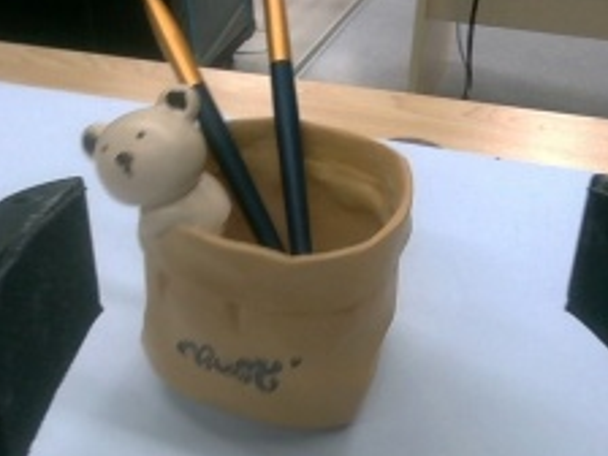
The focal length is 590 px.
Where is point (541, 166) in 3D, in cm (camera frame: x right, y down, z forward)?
(12.3, -3.2, 30.8)

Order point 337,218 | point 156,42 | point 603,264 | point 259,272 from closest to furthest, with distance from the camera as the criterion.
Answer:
point 603,264 < point 259,272 < point 337,218 < point 156,42

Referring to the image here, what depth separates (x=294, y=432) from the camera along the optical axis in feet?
0.626

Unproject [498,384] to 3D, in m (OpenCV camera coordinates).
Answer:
(0.067, 0.054, 0.204)

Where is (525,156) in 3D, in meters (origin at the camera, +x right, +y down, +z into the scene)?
(0.130, -0.042, 0.348)

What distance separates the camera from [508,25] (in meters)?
1.393

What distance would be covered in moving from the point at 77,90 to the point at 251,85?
0.413ft

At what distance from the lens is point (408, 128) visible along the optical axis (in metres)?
0.378

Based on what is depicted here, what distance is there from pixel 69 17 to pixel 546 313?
1362 mm

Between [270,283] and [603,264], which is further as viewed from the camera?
[270,283]

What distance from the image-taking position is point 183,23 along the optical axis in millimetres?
1551

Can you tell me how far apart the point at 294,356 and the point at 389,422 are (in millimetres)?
51

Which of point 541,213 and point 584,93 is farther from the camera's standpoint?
point 584,93

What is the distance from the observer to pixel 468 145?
1.182 ft

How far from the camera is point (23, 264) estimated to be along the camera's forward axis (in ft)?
0.245

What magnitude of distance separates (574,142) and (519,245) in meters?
0.135

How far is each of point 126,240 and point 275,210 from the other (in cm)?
9.4

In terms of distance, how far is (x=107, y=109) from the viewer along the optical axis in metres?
0.363

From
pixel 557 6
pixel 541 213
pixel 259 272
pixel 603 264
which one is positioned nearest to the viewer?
pixel 603 264

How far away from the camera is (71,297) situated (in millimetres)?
89

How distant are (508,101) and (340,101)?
1.597 metres

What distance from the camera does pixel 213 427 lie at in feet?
0.630

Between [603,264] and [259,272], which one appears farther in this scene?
[259,272]
